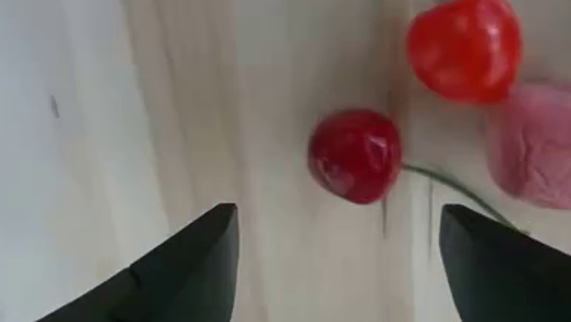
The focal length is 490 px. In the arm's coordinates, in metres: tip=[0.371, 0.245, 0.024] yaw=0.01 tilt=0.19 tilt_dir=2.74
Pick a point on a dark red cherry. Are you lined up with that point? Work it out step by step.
Dark red cherry: pixel (353, 154)
Where the gripper would land: (359, 199)
Error right in the picture: about -0.002 m
Error up in the picture: about 0.012 m
Picture right, in the arm's axes = (cos(yaw), sin(yaw)) = (cos(0.01), sin(0.01)) = (1.000, 0.010)
Picture up, in the arm's axes = (-sin(yaw), cos(yaw)) = (-0.010, 1.000)
Move = error right * picture right + error up * picture up = -0.002 * (1.000, 0.010) + 0.012 * (-0.010, 1.000) = (-0.002, 0.012) m
Target = tip + move = (0.371, 0.245) + (-0.002, 0.012) = (0.369, 0.257) m
Length of the move = sqrt((-0.002)^2 + 0.012^2) = 0.012 m
Lined up (within 0.02 m)? 0.012 < 0.02, so yes
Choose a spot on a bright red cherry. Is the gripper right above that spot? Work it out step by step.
Bright red cherry: pixel (466, 45)
Where the gripper would land: (359, 199)
Error right in the picture: about 0.022 m
Error up in the picture: about 0.039 m
Picture right, in the arm's axes = (cos(yaw), sin(yaw)) = (cos(0.01), sin(0.01)) = (1.000, 0.010)
Picture up, in the arm's axes = (-sin(yaw), cos(yaw)) = (-0.010, 1.000)
Move = error right * picture right + error up * picture up = 0.022 * (1.000, 0.010) + 0.039 * (-0.010, 1.000) = (0.022, 0.039) m
Target = tip + move = (0.371, 0.245) + (0.022, 0.039) = (0.393, 0.284) m
Length of the move = sqrt(0.022^2 + 0.039^2) = 0.045 m
Lined up (within 0.02 m)? 0.045 >= 0.02, so no
